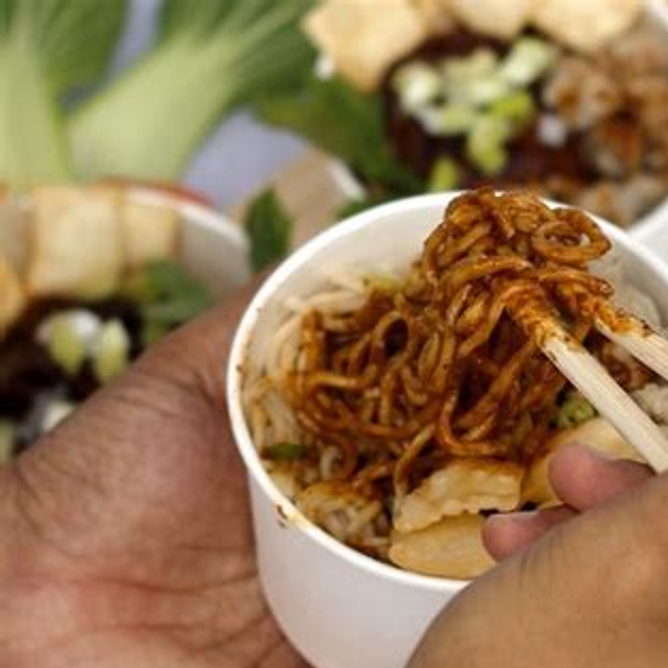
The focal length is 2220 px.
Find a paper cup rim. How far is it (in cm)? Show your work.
Position in the image: (312, 252)
Edges: (235, 440), (654, 257)
Size in the image = sqrt((654 - 235)^2 + (440 - 257)^2) = 457 px
Real size ≈ 9.5 cm
Depth = focal length * real size / size in the image = 2220 * 9.5 / 457 = 46.1 cm
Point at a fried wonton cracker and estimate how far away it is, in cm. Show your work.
Position in the image: (462, 491)
Edges: (398, 513), (521, 472)
Size in the image = sqrt((521 - 398)^2 + (513 - 472)^2) = 130 px
Real size ≈ 2.6 cm
Depth = focal length * real size / size in the image = 2220 * 2.6 / 130 = 44.4 cm
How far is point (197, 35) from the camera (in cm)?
72.9
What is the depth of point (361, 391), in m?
0.469
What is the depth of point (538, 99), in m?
0.657
